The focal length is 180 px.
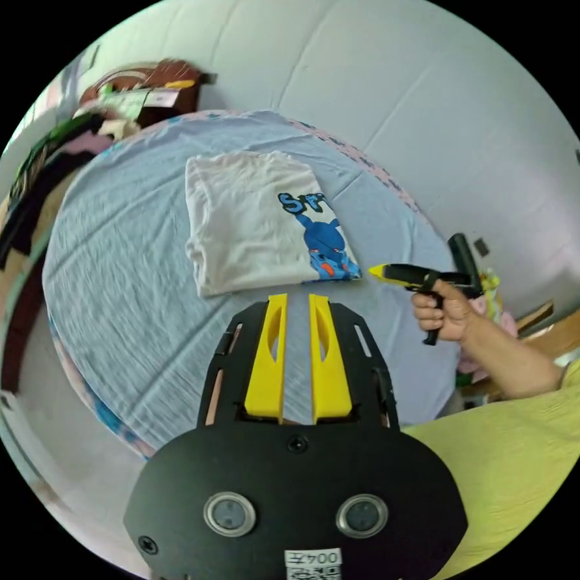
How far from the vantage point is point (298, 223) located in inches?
14.02

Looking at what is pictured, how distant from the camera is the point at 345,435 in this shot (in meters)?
0.044

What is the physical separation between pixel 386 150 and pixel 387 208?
58.7cm

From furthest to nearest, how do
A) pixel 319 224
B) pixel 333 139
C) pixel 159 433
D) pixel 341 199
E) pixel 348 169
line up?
pixel 333 139
pixel 348 169
pixel 341 199
pixel 319 224
pixel 159 433

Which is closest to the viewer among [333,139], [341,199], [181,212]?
[181,212]

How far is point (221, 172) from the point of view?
0.351 metres

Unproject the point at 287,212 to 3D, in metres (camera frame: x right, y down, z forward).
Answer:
(-0.007, -0.158, 0.359)

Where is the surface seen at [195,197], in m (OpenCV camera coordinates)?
(-0.175, -0.171, 0.292)

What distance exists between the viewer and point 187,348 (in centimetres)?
20.5

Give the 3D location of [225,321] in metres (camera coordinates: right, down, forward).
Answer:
(-0.087, 0.042, 0.238)

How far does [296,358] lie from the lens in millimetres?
250

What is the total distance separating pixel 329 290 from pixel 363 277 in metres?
0.099

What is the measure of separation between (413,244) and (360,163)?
1.685 ft

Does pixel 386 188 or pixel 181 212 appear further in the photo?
pixel 386 188

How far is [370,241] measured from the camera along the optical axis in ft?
1.409

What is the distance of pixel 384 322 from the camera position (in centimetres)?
34.0

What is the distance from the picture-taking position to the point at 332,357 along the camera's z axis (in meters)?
0.078

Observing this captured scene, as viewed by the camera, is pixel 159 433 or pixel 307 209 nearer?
pixel 159 433

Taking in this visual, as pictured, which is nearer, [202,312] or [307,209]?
[202,312]

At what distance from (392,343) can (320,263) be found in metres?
0.216

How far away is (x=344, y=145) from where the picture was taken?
0.798 meters

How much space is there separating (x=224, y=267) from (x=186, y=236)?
0.095 m

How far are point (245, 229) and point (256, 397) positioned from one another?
28.8 cm
